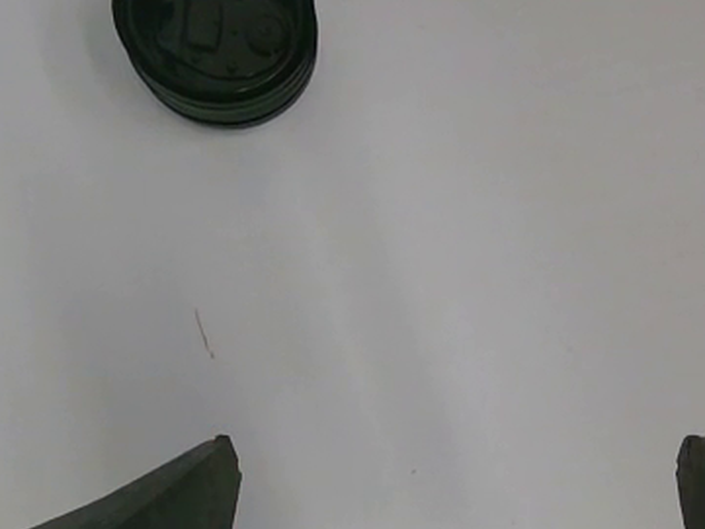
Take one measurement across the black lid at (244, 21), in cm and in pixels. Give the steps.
Physical size ≈ 9.1 cm
Edge pixels: (114, 21), (315, 21)
Size in the image = 315 - 114 = 201 px
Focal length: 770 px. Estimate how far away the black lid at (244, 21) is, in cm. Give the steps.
Distance from the camera = focal length × physical size / size in the image = 770 × 9.1 / 201 = 34.9 cm
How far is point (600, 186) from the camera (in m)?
0.408
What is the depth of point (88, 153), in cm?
37.8
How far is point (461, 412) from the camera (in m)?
0.386
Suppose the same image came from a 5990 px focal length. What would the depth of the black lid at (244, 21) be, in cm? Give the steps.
Distance from the camera = focal length × physical size / size in the image = 5990 × 9.1 / 201 = 271.2 cm
